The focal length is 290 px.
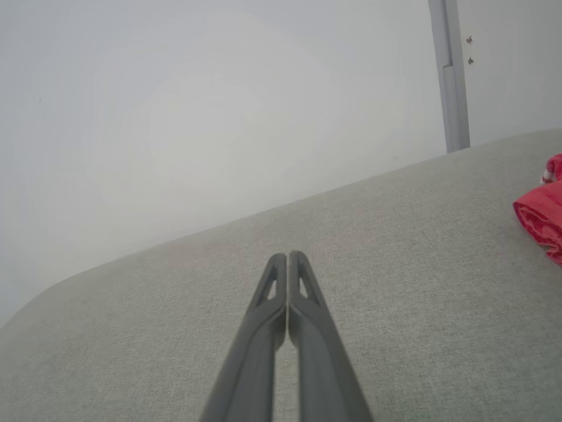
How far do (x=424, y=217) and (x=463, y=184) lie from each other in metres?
0.078

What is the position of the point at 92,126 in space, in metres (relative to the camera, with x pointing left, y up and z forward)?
(0.408, 0.183, 0.612)

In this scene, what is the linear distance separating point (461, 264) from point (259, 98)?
18.85 inches

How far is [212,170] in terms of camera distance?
0.659 metres

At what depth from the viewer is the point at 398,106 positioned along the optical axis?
1.881 feet

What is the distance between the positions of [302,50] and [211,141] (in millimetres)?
262

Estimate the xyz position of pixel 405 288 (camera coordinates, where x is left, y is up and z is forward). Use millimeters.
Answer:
(-105, -64, 240)

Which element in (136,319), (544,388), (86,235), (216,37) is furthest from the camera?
(86,235)

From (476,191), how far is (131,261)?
540mm

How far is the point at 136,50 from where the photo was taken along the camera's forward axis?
53.8 centimetres

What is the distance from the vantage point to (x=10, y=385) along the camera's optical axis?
1.117 feet

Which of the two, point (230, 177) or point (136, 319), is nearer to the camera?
point (136, 319)

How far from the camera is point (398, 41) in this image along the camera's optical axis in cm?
52.0

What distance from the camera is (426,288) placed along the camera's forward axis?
0.764ft

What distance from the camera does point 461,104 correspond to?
56.8 cm

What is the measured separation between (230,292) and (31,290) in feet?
2.978

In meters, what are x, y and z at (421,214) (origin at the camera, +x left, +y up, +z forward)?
(-0.154, -0.004, 0.313)

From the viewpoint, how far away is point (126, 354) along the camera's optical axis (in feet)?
0.986

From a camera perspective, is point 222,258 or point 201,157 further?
point 201,157

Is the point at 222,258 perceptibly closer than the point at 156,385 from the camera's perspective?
No

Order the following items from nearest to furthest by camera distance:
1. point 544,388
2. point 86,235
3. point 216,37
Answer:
point 544,388, point 216,37, point 86,235

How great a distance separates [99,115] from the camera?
60.1 cm

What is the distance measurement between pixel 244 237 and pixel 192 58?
37.5cm
